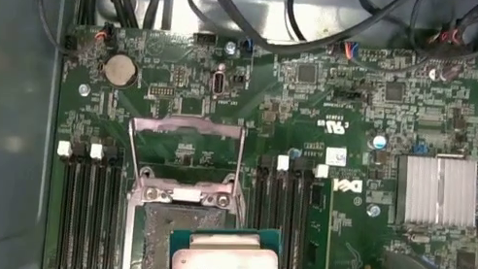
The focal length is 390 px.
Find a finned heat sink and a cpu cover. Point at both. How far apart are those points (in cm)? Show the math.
Finned heat sink: at (437, 189), depth ≈ 23.6 cm
Cpu cover: at (187, 126), depth ≈ 25.3 cm
Difference across the image ≈ 16.0 cm
Depth difference = 25.3 − 23.6 = 1.7 cm
Total distance = √(difference across the image² + depth difference²) = √(16.0² + 1.7²) = 16.1 cm
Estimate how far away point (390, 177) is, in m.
0.249
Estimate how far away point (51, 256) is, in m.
0.249
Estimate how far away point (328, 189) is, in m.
0.220
